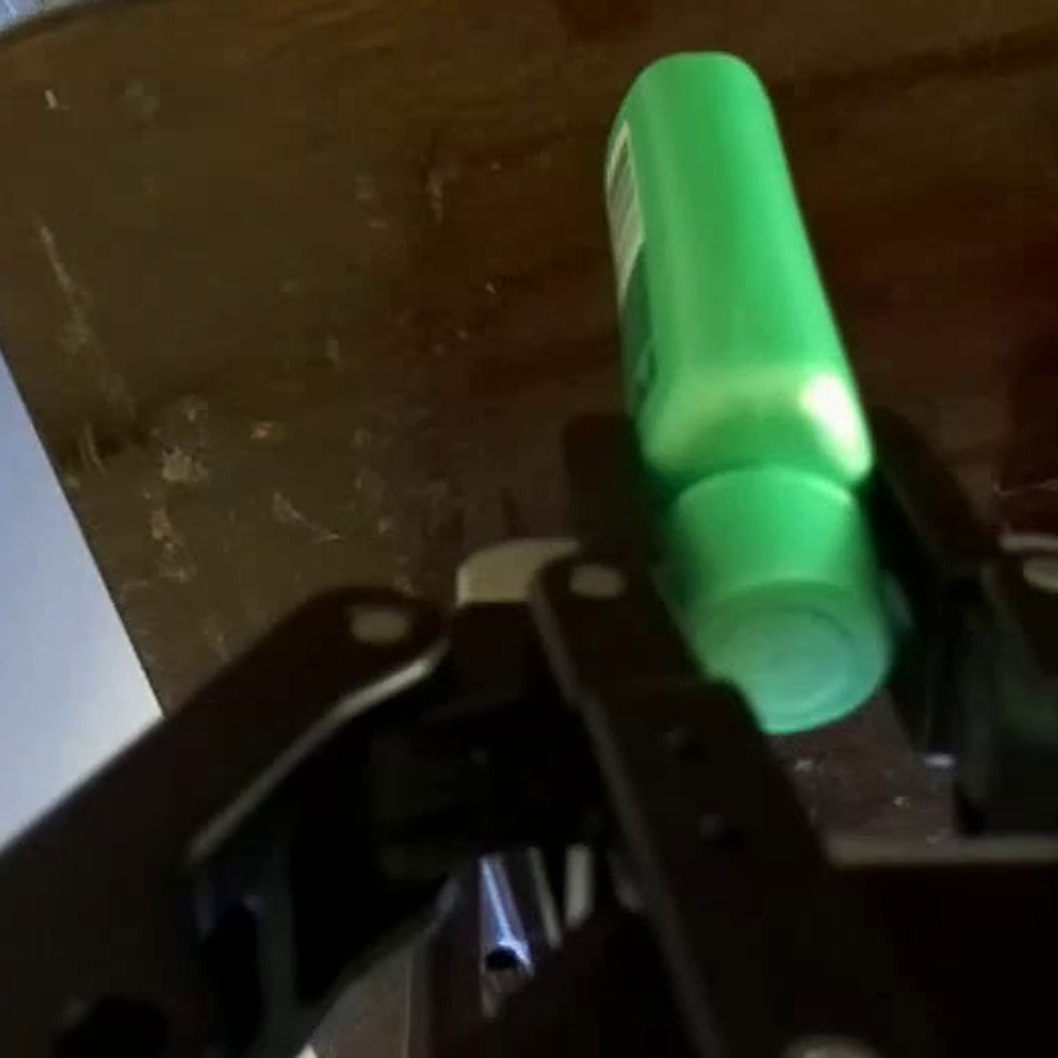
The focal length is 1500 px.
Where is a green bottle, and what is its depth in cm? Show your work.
Pixel: (736, 367)
Edge pixels: (632, 413), (848, 370)
Size in pixels = √((848 − 632)² + (413 − 370)²) = 220 px
True size ≈ 2.3 cm
Distance = focal length × true size / size in pixels = 1500 × 2.3 / 220 = 15.7 cm
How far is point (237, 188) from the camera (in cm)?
27.7
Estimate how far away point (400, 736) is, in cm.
11.5
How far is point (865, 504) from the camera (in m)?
0.158
